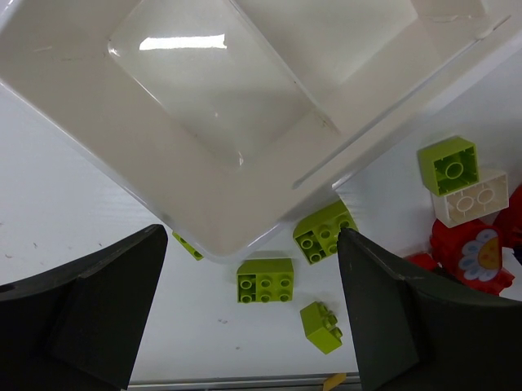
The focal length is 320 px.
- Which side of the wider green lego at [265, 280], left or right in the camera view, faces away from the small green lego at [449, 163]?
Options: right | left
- left
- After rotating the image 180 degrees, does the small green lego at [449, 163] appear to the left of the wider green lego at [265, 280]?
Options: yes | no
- yes
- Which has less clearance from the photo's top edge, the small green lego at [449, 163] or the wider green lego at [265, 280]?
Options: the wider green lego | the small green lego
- the small green lego
